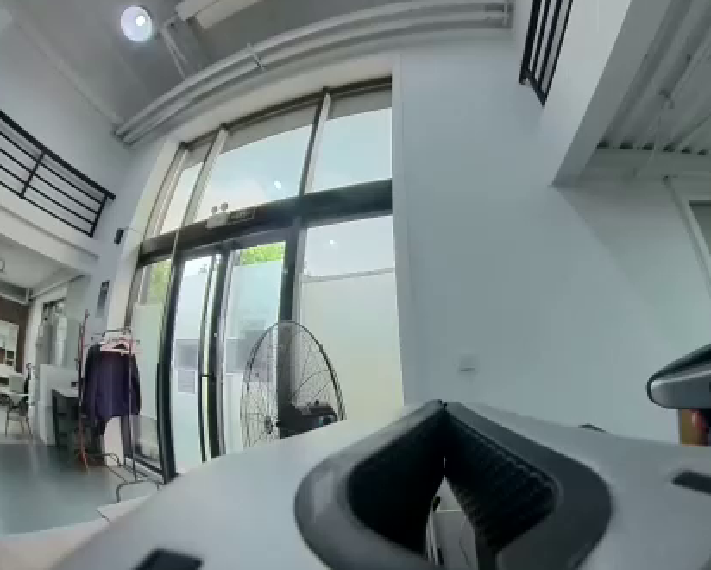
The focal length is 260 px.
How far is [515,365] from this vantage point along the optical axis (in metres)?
1.19

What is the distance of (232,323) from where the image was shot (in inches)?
91.97

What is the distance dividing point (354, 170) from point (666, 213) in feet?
8.71

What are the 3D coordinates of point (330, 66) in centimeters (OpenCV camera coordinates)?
(-44.1, -246.5, 252.9)

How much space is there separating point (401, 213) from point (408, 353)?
91.0cm

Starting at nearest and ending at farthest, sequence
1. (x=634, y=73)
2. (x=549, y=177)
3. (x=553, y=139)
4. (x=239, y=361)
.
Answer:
1. (x=634, y=73)
2. (x=553, y=139)
3. (x=549, y=177)
4. (x=239, y=361)

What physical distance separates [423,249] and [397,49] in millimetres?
2515

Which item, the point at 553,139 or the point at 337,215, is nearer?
the point at 553,139

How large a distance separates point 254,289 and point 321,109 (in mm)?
2096

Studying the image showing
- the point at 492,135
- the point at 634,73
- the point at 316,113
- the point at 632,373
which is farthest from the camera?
the point at 316,113

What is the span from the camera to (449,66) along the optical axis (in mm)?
1999

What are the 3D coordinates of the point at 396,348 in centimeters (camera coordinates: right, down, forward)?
(26.6, 43.7, 176.0)

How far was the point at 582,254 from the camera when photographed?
46.36 inches

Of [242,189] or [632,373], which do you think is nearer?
[632,373]

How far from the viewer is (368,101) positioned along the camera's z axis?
2.61 metres

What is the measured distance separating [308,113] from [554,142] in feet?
9.09

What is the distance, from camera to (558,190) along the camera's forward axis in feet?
4.36

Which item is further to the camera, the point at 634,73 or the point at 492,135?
the point at 492,135

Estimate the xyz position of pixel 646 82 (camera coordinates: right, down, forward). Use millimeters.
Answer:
(1529, -1202, 615)

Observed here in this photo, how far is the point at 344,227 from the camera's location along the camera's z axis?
2.23 m

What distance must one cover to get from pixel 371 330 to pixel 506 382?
3.211 ft

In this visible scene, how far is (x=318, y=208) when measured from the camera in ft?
7.39

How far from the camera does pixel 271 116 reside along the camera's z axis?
10.326 ft
